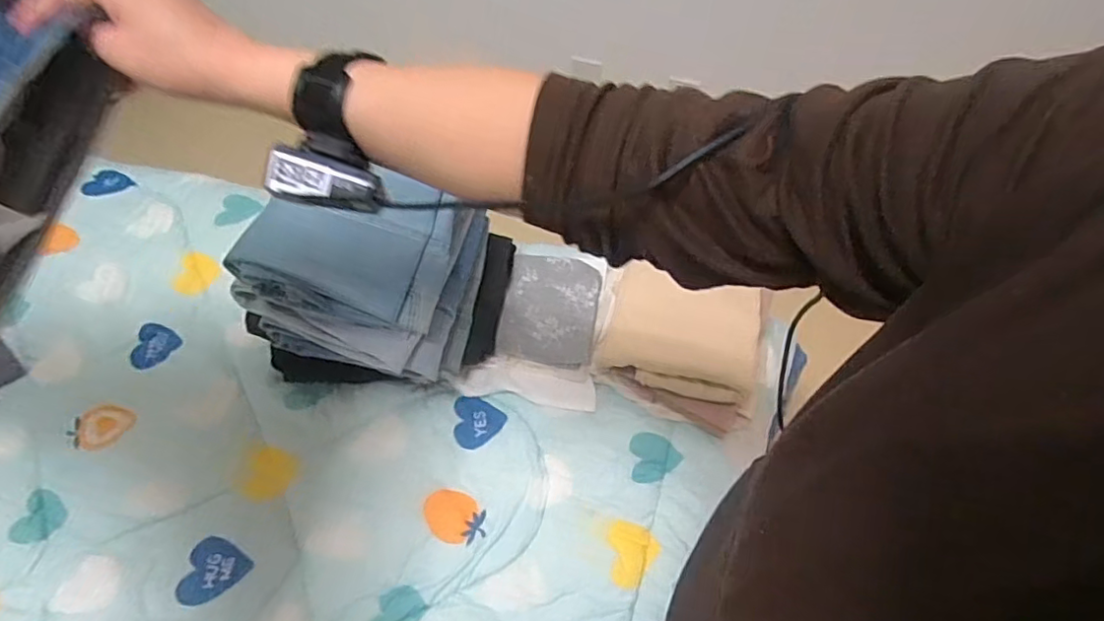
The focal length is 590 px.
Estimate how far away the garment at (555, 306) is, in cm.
98.4
